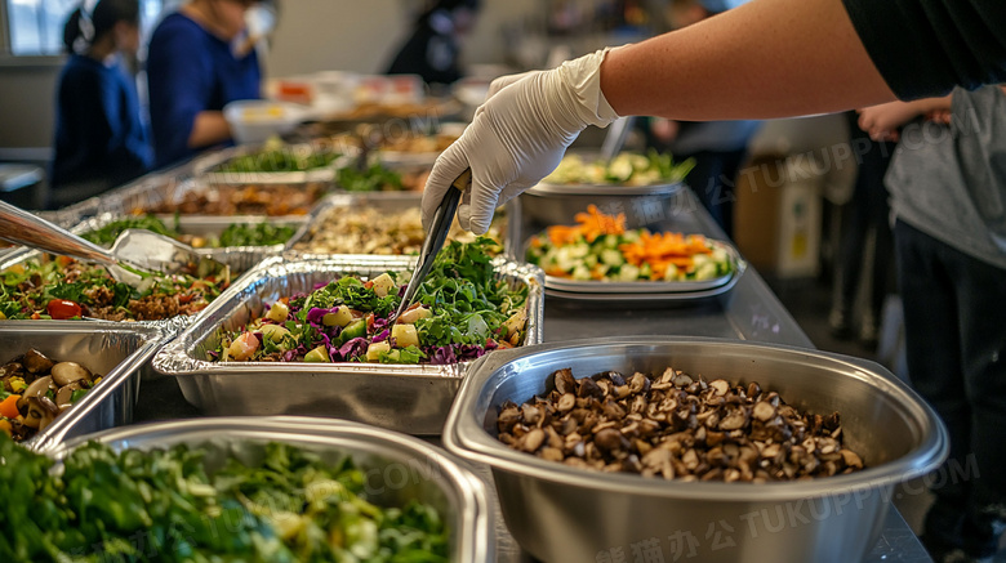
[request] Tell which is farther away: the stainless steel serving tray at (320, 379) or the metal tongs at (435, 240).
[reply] metal tongs
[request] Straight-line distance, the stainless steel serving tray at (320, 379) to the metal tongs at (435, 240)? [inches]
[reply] 6.8
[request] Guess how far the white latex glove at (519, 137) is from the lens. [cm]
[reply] 82.2
